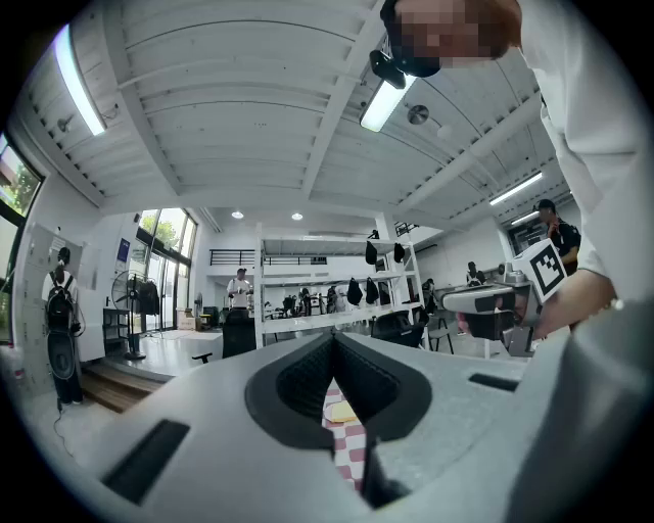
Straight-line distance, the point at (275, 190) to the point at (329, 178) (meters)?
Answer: approx. 0.79 m
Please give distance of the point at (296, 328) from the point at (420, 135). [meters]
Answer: approx. 2.43 m
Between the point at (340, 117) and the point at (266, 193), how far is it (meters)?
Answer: approx. 1.36 m
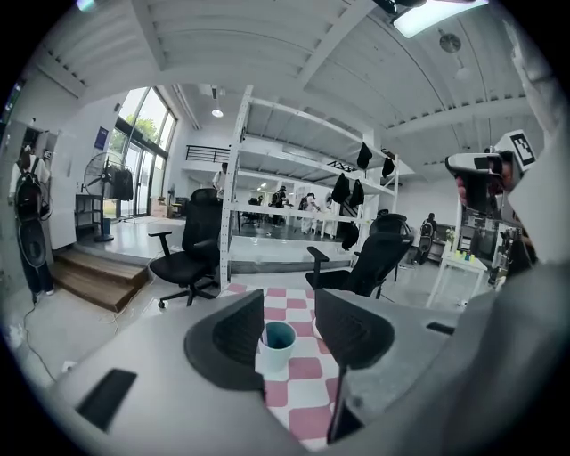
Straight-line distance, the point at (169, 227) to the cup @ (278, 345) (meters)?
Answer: approx. 3.71 m
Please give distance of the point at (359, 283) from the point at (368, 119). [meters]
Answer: approx. 2.55 m
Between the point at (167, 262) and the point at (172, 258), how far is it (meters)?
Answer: approx. 0.08 m
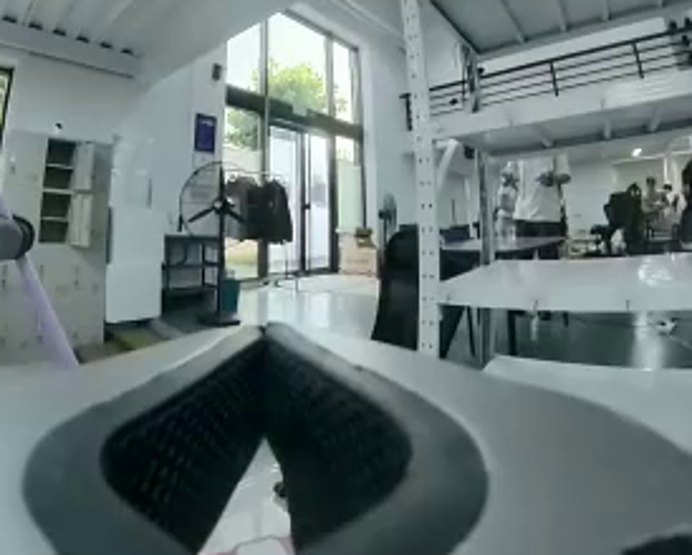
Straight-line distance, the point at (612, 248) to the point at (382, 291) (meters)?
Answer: approx. 2.94 m
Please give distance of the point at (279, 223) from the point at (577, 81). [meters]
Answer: approx. 4.90 m
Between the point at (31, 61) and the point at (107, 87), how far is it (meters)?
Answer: approx. 0.75 m
